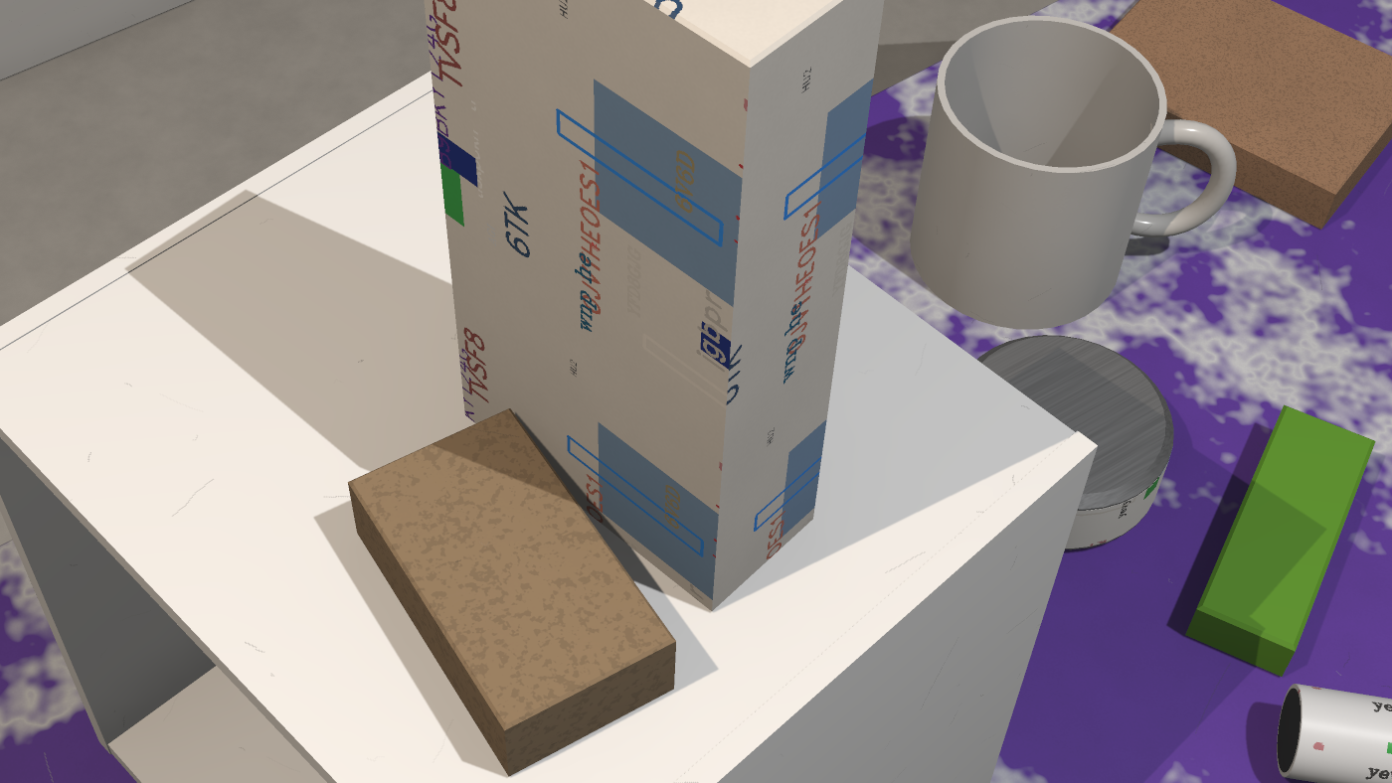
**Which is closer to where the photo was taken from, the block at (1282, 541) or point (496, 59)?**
point (496, 59)

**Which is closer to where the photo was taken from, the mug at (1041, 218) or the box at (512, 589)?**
the box

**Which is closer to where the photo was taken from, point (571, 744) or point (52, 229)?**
point (571, 744)

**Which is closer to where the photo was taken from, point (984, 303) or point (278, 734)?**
point (278, 734)

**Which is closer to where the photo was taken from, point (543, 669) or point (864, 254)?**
point (543, 669)

